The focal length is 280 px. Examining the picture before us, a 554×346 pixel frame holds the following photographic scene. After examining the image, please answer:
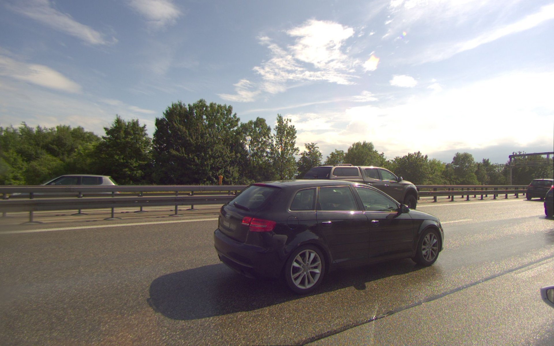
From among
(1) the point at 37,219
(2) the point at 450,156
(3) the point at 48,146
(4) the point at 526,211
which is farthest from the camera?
(2) the point at 450,156

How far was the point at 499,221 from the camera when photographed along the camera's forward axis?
9.58m

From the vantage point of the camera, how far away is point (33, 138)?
4559 cm

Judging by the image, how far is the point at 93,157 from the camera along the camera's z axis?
31.2m

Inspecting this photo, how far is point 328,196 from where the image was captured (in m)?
4.21

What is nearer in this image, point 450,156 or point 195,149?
point 195,149

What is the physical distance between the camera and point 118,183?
10.8 meters

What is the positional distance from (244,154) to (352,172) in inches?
1279

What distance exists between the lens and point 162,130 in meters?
38.0

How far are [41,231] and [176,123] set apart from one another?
30.4 m

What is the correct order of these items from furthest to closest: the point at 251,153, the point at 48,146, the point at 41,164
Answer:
the point at 48,146 > the point at 251,153 > the point at 41,164

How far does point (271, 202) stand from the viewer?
3.77 metres

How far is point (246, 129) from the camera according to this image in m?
43.9

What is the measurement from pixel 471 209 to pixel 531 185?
12729 millimetres

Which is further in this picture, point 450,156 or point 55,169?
point 450,156

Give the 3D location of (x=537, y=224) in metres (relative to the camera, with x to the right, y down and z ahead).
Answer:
(8.38, 1.54, 9.19)

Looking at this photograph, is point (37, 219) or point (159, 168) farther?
point (159, 168)

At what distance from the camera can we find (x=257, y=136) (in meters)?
40.4

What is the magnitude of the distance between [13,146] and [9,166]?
646 centimetres

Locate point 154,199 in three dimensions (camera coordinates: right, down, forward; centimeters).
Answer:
(-419, 81, 959)

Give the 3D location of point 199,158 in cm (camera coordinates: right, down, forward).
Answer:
(-912, -187, 3249)

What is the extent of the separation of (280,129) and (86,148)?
24570 millimetres

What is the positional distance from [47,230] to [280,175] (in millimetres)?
37823
